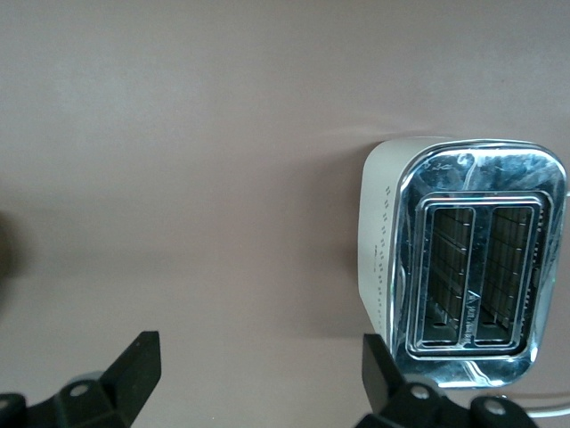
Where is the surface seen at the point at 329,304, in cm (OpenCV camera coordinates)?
(6.4, 13.3, 51.7)

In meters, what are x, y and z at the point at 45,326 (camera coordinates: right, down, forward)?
(-0.372, 0.172, 0.526)

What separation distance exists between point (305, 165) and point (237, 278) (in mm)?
192

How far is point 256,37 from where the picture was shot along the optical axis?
0.43m

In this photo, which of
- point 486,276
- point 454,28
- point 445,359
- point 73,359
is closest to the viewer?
point 445,359

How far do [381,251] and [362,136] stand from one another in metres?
0.18

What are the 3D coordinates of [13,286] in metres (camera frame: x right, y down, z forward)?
(-0.409, 0.106, 0.510)

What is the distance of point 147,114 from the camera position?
45.4 cm

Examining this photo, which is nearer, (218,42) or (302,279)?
(218,42)

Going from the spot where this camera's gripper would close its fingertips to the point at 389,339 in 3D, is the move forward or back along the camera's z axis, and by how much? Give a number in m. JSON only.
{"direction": "forward", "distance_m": 0.174}

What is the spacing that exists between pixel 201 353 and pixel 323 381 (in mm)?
198

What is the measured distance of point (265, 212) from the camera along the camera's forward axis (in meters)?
0.48

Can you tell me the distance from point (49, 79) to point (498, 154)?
0.53 meters

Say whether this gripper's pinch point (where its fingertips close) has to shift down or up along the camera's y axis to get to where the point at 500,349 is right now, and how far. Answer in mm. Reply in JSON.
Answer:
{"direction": "down", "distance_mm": 71}

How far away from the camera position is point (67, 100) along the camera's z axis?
0.45 metres

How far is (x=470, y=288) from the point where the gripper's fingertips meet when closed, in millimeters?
237

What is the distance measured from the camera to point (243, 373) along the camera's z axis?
0.55m

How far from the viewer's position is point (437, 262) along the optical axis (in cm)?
36.4

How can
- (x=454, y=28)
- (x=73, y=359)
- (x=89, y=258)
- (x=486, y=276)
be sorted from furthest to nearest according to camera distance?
(x=73, y=359)
(x=89, y=258)
(x=454, y=28)
(x=486, y=276)

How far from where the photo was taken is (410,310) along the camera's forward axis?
32.5cm

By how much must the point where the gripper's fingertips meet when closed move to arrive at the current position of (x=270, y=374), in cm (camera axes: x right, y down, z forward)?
(-1.6, 19.2, 38.1)

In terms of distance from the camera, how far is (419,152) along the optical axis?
0.30 m

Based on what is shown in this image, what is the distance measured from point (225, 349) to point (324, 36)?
0.47 metres

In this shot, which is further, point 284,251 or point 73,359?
point 73,359

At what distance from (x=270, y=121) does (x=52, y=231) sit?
35.0 cm

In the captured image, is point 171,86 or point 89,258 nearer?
point 171,86

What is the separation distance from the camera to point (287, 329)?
52.7 cm
